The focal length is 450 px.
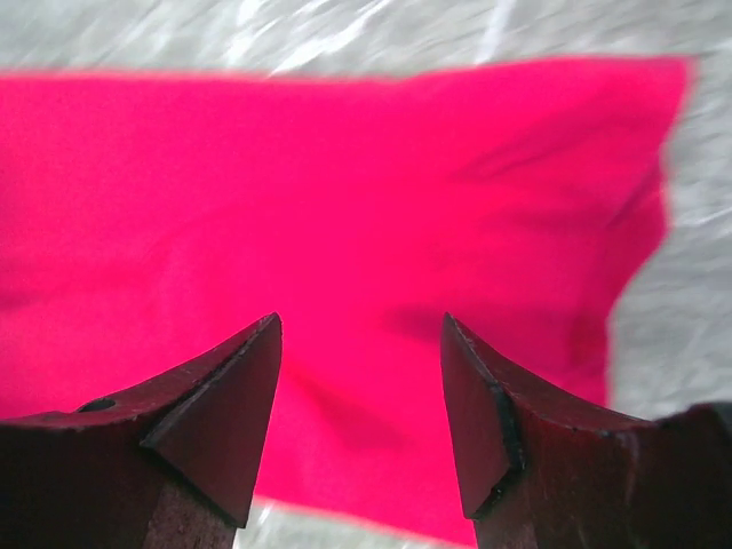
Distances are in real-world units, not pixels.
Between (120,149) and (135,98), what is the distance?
0.081 ft

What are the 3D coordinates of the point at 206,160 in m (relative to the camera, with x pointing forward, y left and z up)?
(0.207, 0.078, 0.052)

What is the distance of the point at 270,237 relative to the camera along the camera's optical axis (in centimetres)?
21.1

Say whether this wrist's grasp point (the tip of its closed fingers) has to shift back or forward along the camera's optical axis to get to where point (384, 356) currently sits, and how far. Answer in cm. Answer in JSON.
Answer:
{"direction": "forward", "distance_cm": 6.9}

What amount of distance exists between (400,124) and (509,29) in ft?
0.201

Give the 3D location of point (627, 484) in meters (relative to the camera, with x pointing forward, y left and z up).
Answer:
(0.044, -0.025, -0.021)

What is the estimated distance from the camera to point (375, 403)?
0.729 feet

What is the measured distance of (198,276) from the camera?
0.218 m

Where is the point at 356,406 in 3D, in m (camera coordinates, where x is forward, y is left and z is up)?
(0.223, 0.009, -0.067)

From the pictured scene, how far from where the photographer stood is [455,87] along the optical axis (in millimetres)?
188

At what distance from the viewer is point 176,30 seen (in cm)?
21.0

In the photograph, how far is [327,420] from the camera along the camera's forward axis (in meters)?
0.226

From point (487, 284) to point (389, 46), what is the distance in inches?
4.53

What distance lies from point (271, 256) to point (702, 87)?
20.0 centimetres

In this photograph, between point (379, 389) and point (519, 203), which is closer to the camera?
point (519, 203)

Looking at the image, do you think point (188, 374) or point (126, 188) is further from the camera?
point (126, 188)

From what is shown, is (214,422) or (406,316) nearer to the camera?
(214,422)

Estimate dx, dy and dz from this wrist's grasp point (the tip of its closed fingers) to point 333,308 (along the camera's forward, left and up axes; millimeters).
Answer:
(66, 15, 1)

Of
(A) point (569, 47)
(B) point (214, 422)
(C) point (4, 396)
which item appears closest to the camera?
(B) point (214, 422)

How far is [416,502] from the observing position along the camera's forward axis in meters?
0.227

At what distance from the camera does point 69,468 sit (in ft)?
0.165

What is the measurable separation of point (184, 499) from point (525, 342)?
16.6 cm

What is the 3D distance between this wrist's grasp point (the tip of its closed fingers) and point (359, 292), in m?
0.065

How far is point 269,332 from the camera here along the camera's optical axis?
0.433 ft

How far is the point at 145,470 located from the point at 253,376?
5.2 cm

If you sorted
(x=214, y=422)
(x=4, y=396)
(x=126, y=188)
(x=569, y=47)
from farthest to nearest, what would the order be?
(x=4, y=396) > (x=126, y=188) > (x=569, y=47) > (x=214, y=422)

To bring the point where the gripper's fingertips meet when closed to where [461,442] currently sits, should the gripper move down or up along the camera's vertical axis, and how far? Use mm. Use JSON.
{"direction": "down", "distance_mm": 24}
